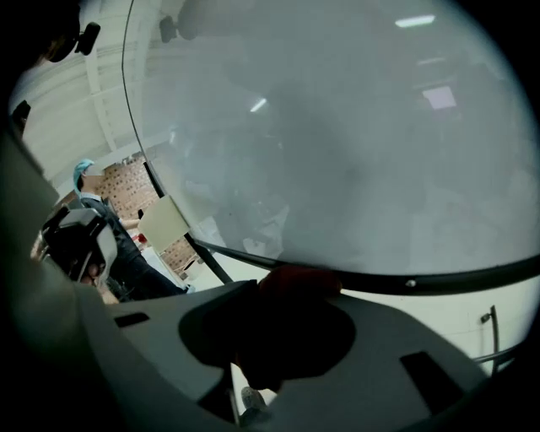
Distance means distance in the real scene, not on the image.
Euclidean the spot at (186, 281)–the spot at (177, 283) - 0.52 m.
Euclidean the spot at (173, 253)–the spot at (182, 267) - 0.32 m.
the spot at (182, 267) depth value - 2.01 m.
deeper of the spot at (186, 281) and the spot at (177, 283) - The spot at (186, 281).
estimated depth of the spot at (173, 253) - 1.94 m.
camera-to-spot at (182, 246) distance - 2.06 m.
